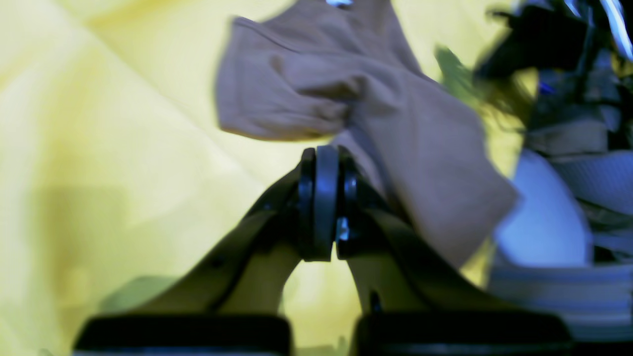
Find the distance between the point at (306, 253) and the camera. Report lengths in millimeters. 104 millimeters
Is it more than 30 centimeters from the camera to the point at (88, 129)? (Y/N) N
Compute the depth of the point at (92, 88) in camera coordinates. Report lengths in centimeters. 15.8 centimeters
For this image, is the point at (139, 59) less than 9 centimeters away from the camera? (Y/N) N
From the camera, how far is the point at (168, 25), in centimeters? 18.8 centimeters
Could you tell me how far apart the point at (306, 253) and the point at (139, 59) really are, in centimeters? 17.1 centimeters
